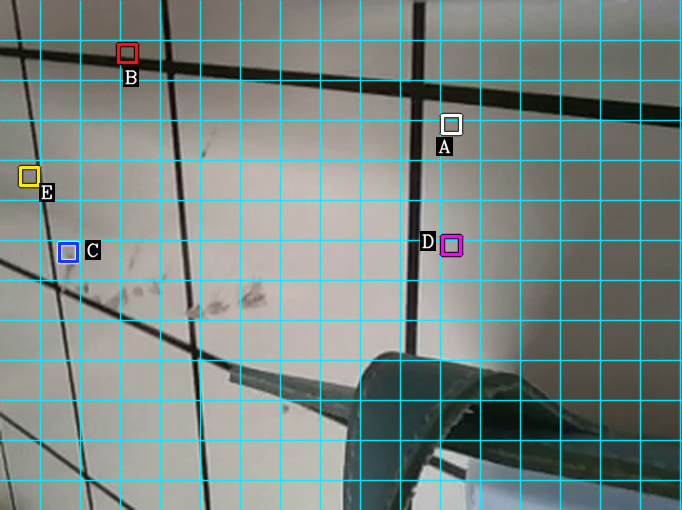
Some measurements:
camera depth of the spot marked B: 27 cm
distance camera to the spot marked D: 20 cm
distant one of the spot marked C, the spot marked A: the spot marked C
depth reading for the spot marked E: 35 cm
